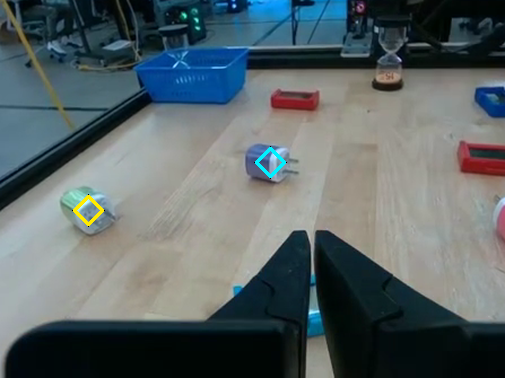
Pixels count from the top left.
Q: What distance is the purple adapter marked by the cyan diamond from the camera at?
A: 34cm
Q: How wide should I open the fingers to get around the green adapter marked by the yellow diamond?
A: 4cm
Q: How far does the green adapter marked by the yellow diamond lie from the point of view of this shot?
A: 30cm
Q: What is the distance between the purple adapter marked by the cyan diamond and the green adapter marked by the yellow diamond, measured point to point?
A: 16cm
